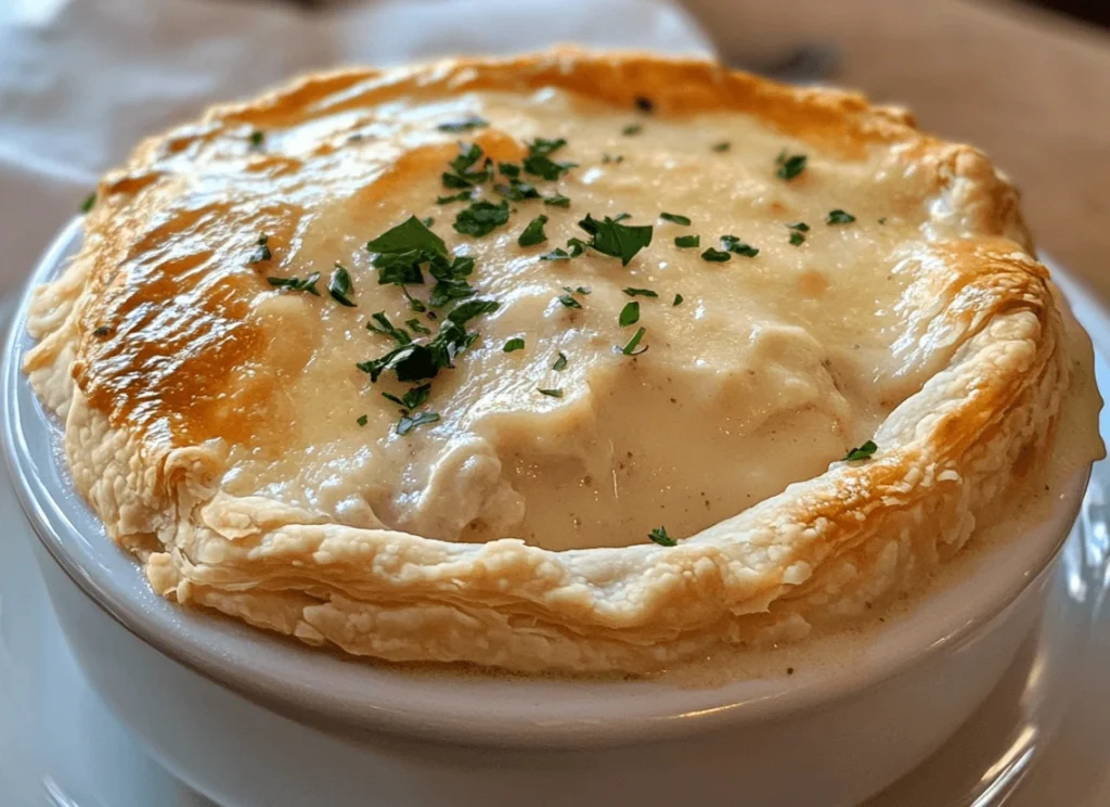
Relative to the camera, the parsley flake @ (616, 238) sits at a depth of 23.1 centimeters.
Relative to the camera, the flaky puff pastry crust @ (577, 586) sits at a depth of 18.7 centimeters.
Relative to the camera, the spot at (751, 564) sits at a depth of 19.0 centimeters.
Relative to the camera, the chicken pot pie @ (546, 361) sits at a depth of 21.2 centimeters.
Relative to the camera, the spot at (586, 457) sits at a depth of 20.5 centimeters.
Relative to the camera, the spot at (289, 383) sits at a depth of 21.0 centimeters.
